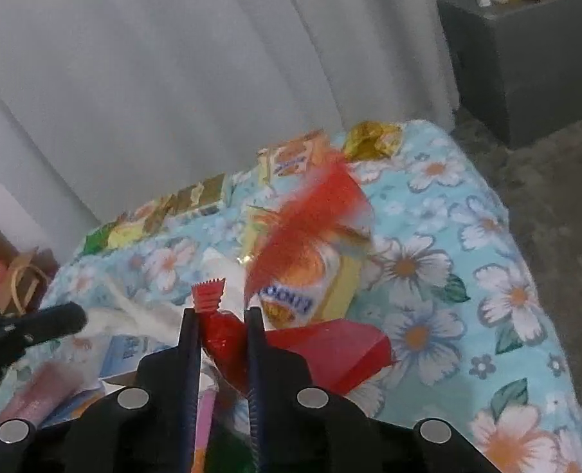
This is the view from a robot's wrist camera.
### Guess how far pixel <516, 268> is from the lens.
26.8 centimeters

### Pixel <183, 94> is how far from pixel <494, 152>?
92.0 centimeters

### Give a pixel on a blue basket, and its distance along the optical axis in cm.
No blue basket in view, so I can't say.

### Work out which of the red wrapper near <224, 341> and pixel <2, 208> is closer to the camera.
the red wrapper near <224, 341>

